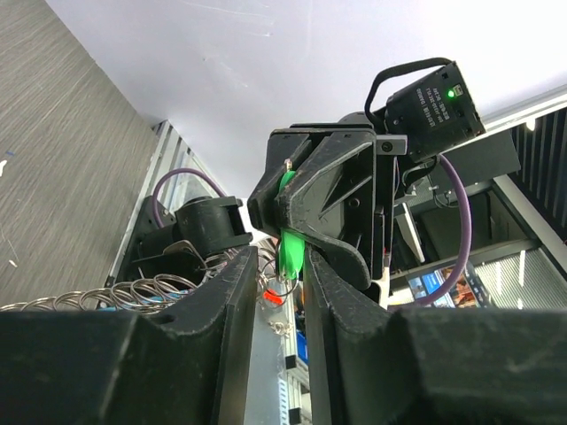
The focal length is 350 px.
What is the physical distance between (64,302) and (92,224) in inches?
4.14

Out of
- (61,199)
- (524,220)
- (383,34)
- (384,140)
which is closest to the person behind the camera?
(384,140)

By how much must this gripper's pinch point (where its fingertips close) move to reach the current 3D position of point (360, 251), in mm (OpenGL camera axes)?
(48, -6, -60)

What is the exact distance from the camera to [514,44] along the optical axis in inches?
24.47

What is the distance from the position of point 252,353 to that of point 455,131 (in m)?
0.568

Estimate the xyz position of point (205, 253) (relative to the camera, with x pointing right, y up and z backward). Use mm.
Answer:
(-90, -46, -403)

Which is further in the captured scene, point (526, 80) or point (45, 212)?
point (526, 80)

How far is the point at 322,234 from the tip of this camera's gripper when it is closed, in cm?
2.5

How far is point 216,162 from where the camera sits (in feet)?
2.510

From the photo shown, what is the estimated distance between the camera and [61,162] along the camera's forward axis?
15.91 inches

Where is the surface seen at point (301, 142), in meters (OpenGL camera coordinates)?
(0.009, 0.036, -0.175)

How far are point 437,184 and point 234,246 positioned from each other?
69.6 cm

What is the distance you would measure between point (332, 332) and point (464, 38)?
0.711m

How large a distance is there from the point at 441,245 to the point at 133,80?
179.24 inches

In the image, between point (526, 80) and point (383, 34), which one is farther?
point (526, 80)

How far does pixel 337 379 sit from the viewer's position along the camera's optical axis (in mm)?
61

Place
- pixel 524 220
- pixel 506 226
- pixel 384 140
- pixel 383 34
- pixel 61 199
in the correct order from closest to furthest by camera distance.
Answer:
pixel 384 140 → pixel 61 199 → pixel 383 34 → pixel 524 220 → pixel 506 226

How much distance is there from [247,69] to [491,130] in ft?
1.668

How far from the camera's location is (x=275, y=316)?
83.5 cm

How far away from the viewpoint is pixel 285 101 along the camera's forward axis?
0.675 metres

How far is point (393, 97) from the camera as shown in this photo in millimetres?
252

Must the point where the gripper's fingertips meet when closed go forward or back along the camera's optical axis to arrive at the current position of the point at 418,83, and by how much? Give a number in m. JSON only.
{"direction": "forward", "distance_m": 0.093}

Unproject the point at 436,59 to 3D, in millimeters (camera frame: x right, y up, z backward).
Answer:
(109, 111, -247)

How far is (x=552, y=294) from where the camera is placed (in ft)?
11.413

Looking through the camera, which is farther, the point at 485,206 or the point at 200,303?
the point at 485,206

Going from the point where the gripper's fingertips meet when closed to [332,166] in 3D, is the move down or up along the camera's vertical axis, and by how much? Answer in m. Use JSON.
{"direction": "up", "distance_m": 0.037}

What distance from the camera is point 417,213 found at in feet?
16.139
